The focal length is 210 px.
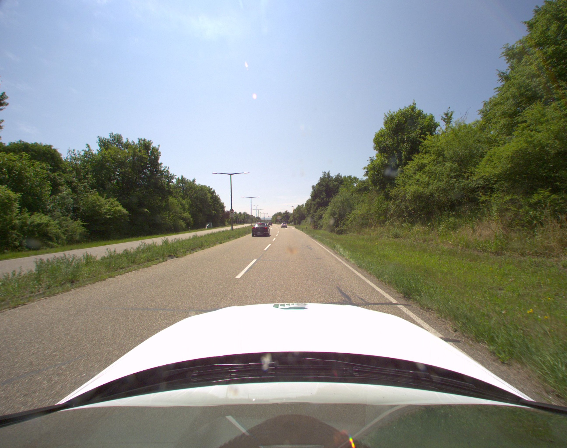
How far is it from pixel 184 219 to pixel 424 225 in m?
45.3

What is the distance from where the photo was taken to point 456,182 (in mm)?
13875

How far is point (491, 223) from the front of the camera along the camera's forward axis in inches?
398

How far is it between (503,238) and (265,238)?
54.7 feet

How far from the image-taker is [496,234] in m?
8.83

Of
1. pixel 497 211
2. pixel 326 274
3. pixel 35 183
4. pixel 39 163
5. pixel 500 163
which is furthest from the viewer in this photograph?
pixel 39 163

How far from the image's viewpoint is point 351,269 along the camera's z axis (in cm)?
691

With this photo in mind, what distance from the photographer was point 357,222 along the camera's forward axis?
78.9 ft

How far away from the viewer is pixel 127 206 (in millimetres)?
28261

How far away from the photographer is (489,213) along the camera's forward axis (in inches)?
449

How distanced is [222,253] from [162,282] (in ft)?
16.9

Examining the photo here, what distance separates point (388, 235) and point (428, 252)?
6324 mm

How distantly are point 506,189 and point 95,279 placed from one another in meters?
17.0

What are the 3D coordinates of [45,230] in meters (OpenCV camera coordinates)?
(-17.38, 0.54, 15.25)

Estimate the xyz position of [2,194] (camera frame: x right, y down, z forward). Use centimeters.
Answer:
(-1760, -174, 1309)

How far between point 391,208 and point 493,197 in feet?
28.0

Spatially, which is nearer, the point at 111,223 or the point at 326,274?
the point at 326,274

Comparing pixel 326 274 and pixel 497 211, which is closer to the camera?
pixel 326 274

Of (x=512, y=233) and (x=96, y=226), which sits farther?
(x=96, y=226)

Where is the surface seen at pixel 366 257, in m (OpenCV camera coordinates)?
(3.22, 1.39, 8.66)

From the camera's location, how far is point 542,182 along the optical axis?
917 centimetres

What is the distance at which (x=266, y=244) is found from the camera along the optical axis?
15.0 metres

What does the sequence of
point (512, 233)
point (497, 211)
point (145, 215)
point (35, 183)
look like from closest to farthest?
point (512, 233) → point (497, 211) → point (35, 183) → point (145, 215)
